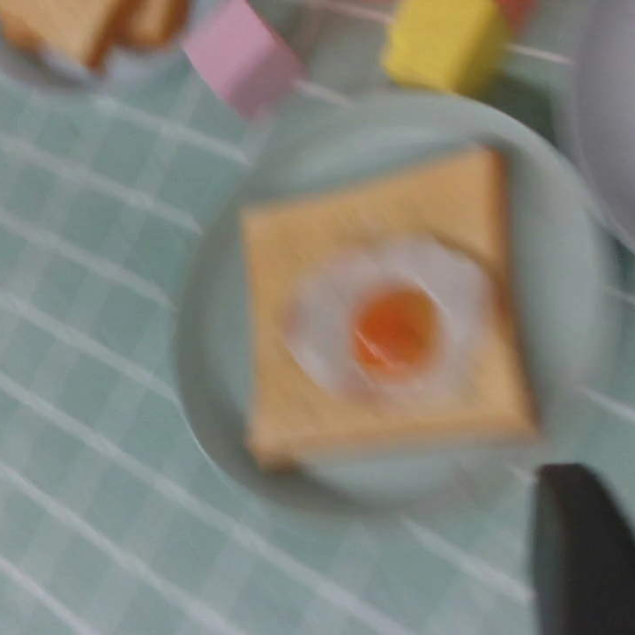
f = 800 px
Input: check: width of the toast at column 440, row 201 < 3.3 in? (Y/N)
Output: N
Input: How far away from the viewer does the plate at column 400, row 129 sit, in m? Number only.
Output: 0.331
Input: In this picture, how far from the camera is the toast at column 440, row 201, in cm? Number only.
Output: 31.1
